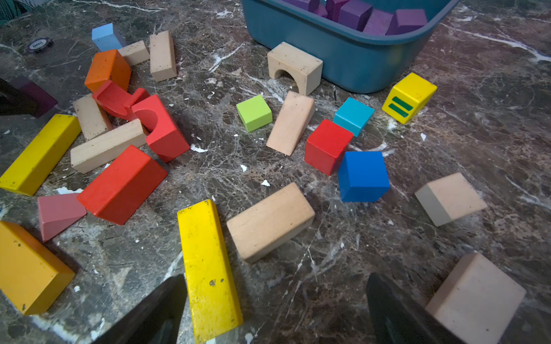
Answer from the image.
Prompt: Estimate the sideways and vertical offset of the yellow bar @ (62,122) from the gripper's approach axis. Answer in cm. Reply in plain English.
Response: Aligning the claw with the yellow bar @ (62,122) in gripper coordinates takes 24.6cm to the left and 4.1cm up.

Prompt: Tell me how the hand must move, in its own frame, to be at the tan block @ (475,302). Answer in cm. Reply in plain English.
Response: The hand-frame displacement from the fingertips to the tan block @ (475,302) is 12.6cm to the right, 3.2cm down and 1.4cm forward.

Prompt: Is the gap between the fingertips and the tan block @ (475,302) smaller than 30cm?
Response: yep

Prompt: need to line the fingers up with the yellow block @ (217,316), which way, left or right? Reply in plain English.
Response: The side of the gripper that the yellow block @ (217,316) is on is the left.

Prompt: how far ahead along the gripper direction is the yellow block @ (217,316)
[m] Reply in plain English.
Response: The fingertips would draw level with the yellow block @ (217,316) after a forward move of 0.013m.

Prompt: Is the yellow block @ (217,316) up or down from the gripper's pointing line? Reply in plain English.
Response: In the gripper's frame, the vertical direction toward the yellow block @ (217,316) is down.

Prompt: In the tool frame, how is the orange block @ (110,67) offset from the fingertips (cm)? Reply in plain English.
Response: Measured from the fingertips in the gripper's own frame, the orange block @ (110,67) lies 20.4cm to the left, 9.4cm up and 20.6cm forward.

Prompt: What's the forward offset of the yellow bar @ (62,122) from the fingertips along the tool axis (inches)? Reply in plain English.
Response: Along the tool axis, the yellow bar @ (62,122) sits beyond the tool tip by 6.3in.

